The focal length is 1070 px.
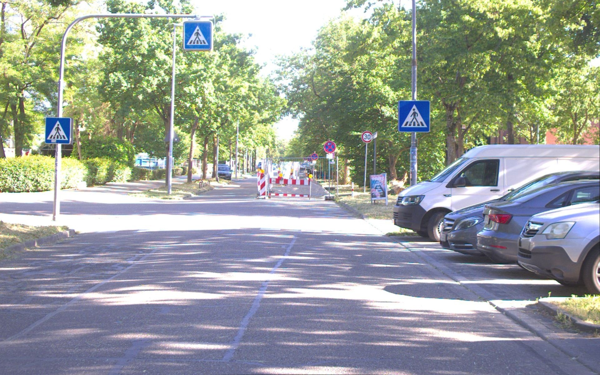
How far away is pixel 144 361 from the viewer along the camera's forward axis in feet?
27.2

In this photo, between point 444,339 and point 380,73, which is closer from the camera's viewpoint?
point 444,339

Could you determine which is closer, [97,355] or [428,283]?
[97,355]

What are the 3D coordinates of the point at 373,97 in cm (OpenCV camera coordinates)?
(415, -469, 5886)

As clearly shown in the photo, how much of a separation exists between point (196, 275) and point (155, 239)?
8.10m

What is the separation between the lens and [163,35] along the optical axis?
2442 inches

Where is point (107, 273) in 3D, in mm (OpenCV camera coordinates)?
(-2714, 1267, 15212)

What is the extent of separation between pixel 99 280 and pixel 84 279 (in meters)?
0.30

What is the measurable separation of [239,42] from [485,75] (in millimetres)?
30321

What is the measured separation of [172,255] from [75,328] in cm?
813

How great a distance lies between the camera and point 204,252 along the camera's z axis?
18.4 metres

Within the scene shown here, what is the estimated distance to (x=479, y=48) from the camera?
3643cm

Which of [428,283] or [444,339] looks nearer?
[444,339]

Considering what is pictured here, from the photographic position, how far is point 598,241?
1255cm

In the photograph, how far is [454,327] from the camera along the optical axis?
408 inches

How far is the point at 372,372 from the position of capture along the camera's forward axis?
798 cm

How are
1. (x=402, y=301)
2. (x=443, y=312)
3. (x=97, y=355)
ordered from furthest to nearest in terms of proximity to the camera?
1. (x=402, y=301)
2. (x=443, y=312)
3. (x=97, y=355)

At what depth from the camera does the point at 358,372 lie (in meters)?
8.00

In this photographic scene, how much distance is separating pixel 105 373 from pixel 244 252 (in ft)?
35.8

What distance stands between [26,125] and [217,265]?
49.9m

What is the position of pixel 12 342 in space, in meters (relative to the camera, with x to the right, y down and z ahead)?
(-2.45, 1.35, 9.19)

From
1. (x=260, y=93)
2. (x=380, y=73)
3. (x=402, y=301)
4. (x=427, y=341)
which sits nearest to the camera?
(x=427, y=341)

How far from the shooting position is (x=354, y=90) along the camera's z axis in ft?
201
